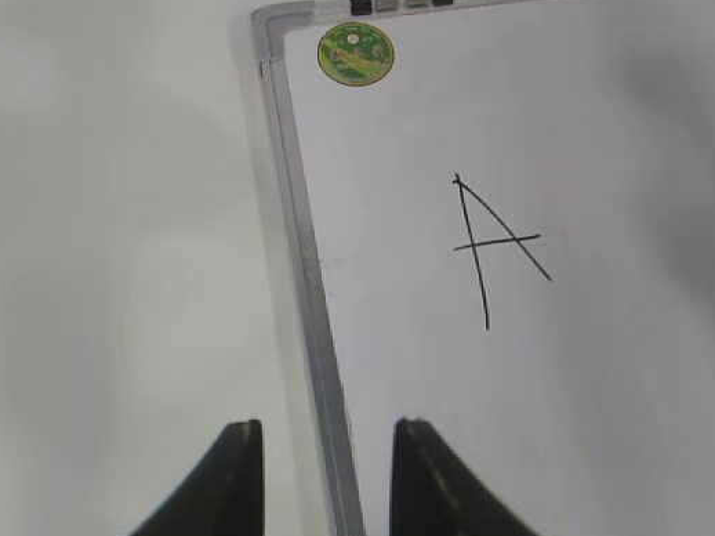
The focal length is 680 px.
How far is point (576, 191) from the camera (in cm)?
46.4
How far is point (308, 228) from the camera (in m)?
0.450
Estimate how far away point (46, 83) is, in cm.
47.9
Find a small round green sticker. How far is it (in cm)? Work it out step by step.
Position in the image: (356, 54)
Endpoints: (319, 54), (394, 54)
Size in pixels = 394 − 319 = 75 px
Real size ≈ 5.4 cm
Distance from the camera = focal length × real size / size in pixels = 680 × 5.4 / 75 = 49.0 cm
